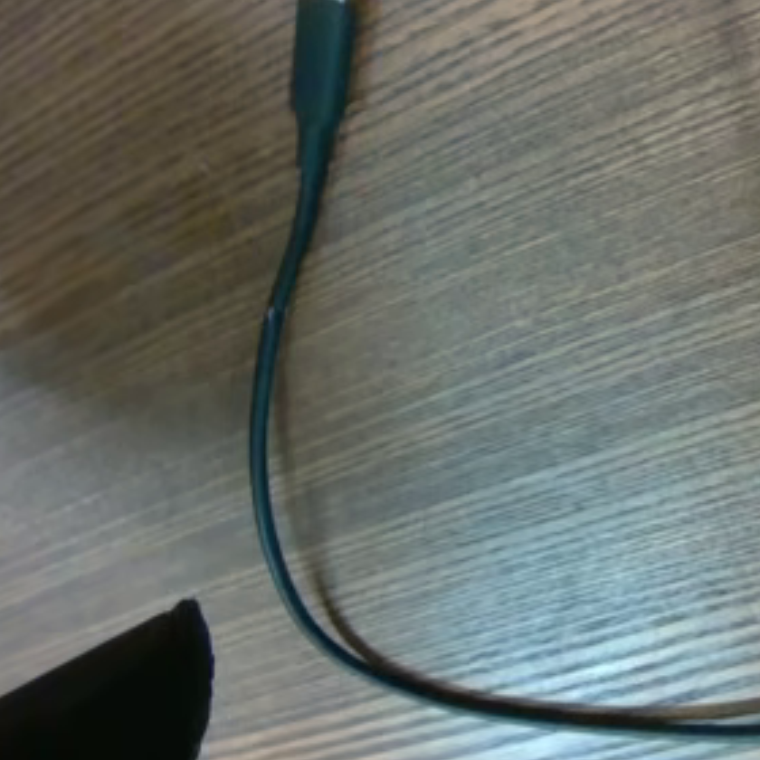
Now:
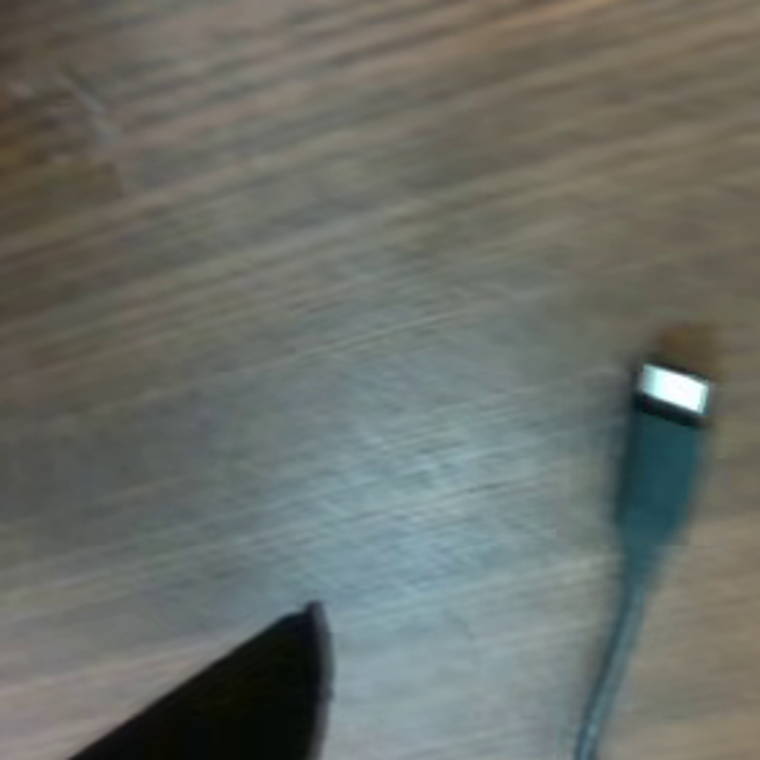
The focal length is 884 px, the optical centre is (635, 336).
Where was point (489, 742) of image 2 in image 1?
[491, 644]
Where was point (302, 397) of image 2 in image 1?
[339, 357]
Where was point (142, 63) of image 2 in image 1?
[241, 151]
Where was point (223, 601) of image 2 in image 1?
[303, 517]
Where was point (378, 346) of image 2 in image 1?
[380, 316]
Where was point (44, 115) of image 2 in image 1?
[194, 187]
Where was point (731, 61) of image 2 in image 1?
[557, 106]
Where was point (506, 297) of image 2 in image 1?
[451, 275]
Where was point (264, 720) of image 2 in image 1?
on the gripper
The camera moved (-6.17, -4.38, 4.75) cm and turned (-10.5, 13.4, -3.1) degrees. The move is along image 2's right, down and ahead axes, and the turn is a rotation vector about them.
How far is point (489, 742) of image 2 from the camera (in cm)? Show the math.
In image 1: (491, 644)
Lens distortion: small
With the camera's turn undone = (491, 644) rotated by (10.5, -13.4, 3.1) degrees = (265, 472)
Disparity in y = 472 - 742 = -270 px
Pixels from centre = 472 - 336 = 136 px
Depth = (focal length * move down - pixels from centre * move ahead) / disparity = (884 * (-4.38) - 136 * 4.75) / (-270) = (-3871.92 - 646) / (-270) = -4517.92 / (-270) = 16.7 cm
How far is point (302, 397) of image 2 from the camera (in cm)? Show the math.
In image 1: (339, 357)
Lens distortion: small
With the camera's turn undone = (339, 357) rotated by (10.5, -13.4, 3.1) degrees = (81, 161)
Disparity in y = 161 - 397 = -236 px
Pixels from centre = 161 - 336 = -175 px
Depth = (focal length * move down - pixels from centre * move ahead) / disparity = (884 * (-4.38) - (-175) * 4.75) / (-236) = (-3871.92 - (-831.25)) / (-236) = -3040.67 / (-236) = 12.9 cm
